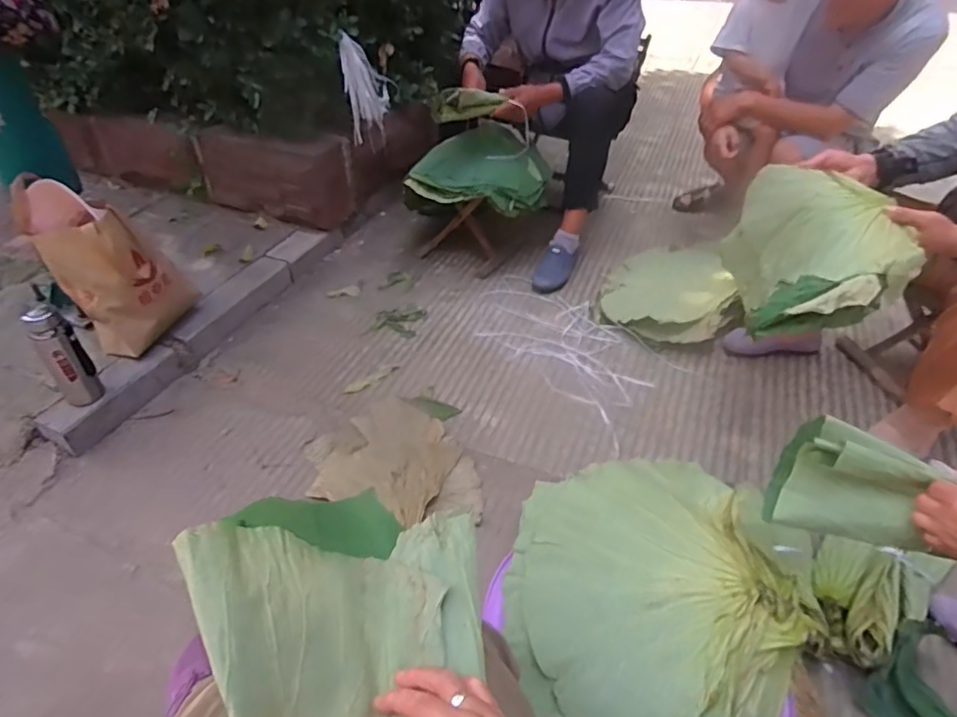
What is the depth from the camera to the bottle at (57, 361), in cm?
126.6
